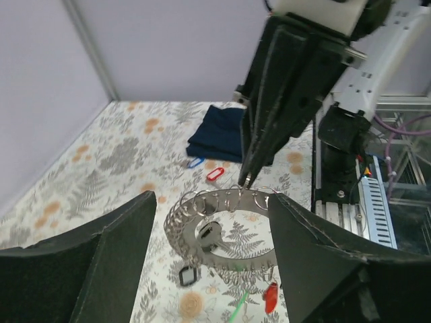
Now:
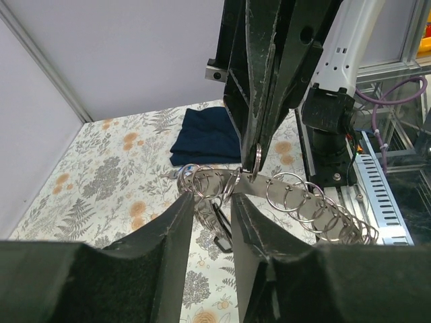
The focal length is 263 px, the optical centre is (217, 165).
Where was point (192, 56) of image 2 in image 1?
[225, 56]
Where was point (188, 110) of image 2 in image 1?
[211, 106]
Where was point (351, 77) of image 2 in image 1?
[372, 102]
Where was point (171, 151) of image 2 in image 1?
[188, 141]
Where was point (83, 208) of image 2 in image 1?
[97, 180]
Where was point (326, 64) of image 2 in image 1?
[350, 85]
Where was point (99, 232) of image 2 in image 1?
[108, 203]
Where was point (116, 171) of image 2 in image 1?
[133, 151]
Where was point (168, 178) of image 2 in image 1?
[181, 166]
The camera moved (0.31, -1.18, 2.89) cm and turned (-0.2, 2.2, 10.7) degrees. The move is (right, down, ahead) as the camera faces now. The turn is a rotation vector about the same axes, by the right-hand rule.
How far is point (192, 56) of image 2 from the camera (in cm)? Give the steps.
Match in image 1: (225, 56)
Lens distortion: small
With the camera's turn undone = (225, 56) rotated by (0.2, -2.2, -10.7) degrees = (194, 56)
Shift in x = 194 - 192 = 2 px, too small to triangulate
Estimated depth ≈ 75.7 cm
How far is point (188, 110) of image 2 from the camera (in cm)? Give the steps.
Match in image 1: (211, 106)
Lens distortion: small
With the camera's turn undone = (211, 106) rotated by (0.2, -2.2, -10.7) degrees = (190, 108)
Shift in x = 190 - 188 = 2 px, too small to triangulate
Estimated depth ≈ 71.1 cm
